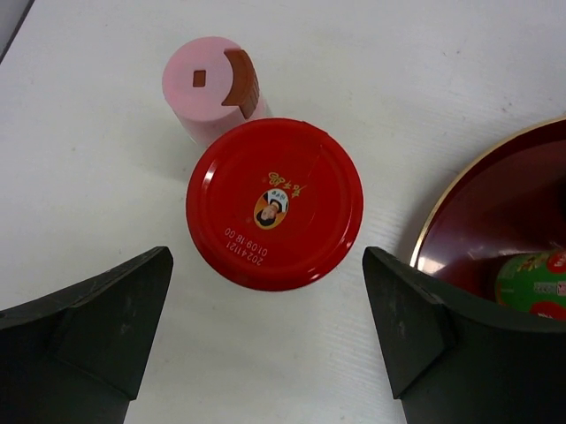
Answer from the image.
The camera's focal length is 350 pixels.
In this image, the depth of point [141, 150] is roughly 0.279 metres.
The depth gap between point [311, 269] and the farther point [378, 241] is 0.129 metres.
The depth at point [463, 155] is 0.260 metres.
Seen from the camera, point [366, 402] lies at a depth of 0.235 metres.
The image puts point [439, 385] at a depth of 0.079 metres.
